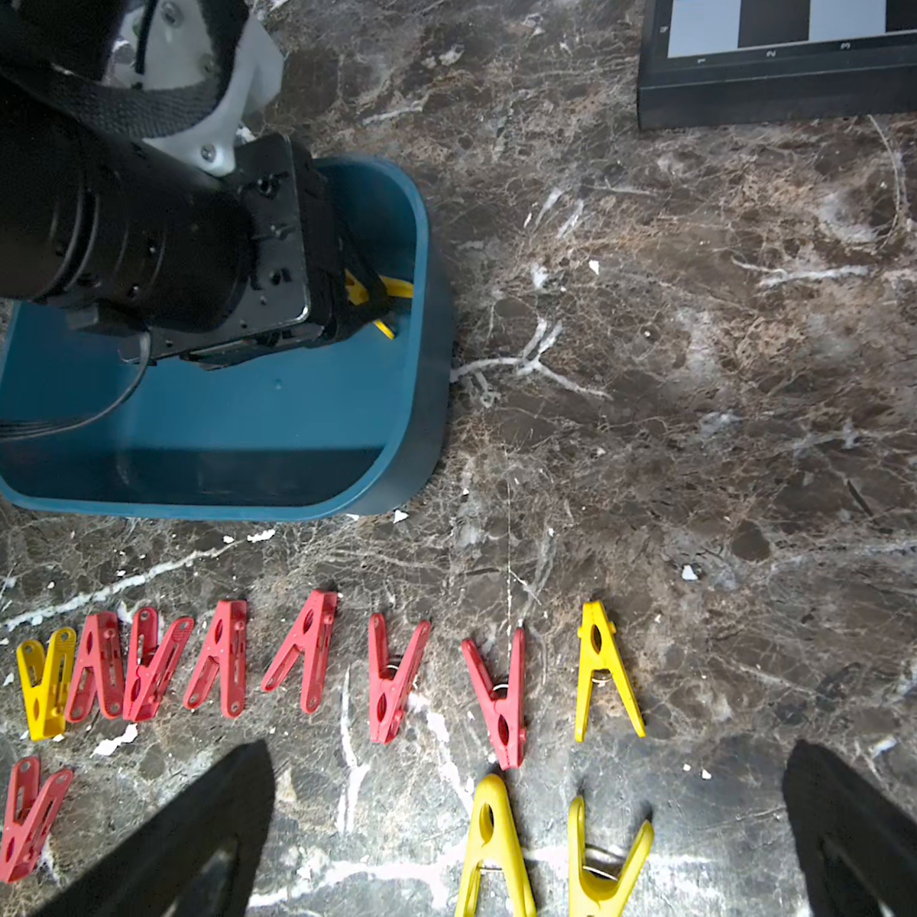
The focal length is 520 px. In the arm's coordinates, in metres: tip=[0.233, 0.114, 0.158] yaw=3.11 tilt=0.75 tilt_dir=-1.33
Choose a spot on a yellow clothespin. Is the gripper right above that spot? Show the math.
Yellow clothespin: pixel (596, 635)
Going straight down, the gripper lands at: (605, 675)
Offset right in the image ≈ -0.003 m
Offset up in the image ≈ 0.016 m
Image right, in the arm's axes = (cos(yaw), sin(yaw)) = (cos(3.11), sin(3.11)) = (-1.000, 0.032)
Image up, in the arm's axes = (-sin(yaw), cos(yaw)) = (-0.032, -1.000)
Move = offset right × image right + offset up × image up = -0.003 × (-1.000, 0.032) + 0.016 × (-0.032, -1.000) = (0.002, -0.016) m
New position = tip + move = (0.233, 0.114) + (0.002, -0.016) = (0.235, 0.098) m
Distance to move = √(0.002² + (-0.016)²) = 0.016 m
Lined up (within 0.02 m)? 0.016 < 0.02, so yes
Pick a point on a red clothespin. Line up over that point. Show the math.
Red clothespin: pixel (306, 641)
Going straight down, the gripper lands at: (605, 675)
Offset right in the image ≈ -0.149 m
Offset up in the image ≈ 0.011 m
Image right, in the arm's axes = (cos(yaw), sin(yaw)) = (cos(3.11), sin(3.11)) = (-1.000, 0.032)
Image up, in the arm's axes = (-sin(yaw), cos(yaw)) = (-0.032, -1.000)
Move = offset right × image right + offset up × image up = -0.149 × (-1.000, 0.032) + 0.011 × (-0.032, -1.000) = (0.149, -0.016) m
New position = tip + move = (0.233, 0.114) + (0.149, -0.016) = (0.382, 0.098) m
Distance to move = √(0.149² + (-0.016)²) = 0.150 m
Lined up before the move (within 0.02 m)? 0.150 ≥ 0.02, so no
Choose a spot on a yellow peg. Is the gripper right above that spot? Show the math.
Yellow peg: pixel (46, 673)
Going straight down, the gripper lands at: (605, 675)
Offset right in the image ≈ -0.318 m
Offset up in the image ≈ -0.009 m
Image right, in the arm's axes = (cos(yaw), sin(yaw)) = (cos(3.11), sin(3.11)) = (-1.000, 0.032)
Image up, in the arm's axes = (-sin(yaw), cos(yaw)) = (-0.032, -1.000)
Move = offset right × image right + offset up × image up = -0.318 × (-1.000, 0.032) + (-0.009) × (-0.032, -1.000) = (0.318, -0.001) m
New position = tip + move = (0.233, 0.114) + (0.318, -0.001) = (0.551, 0.113) m
Distance to move = √(0.318² + (-0.001)²) = 0.318 m
Lined up (within 0.02 m)? 0.318 ≥ 0.02, so no
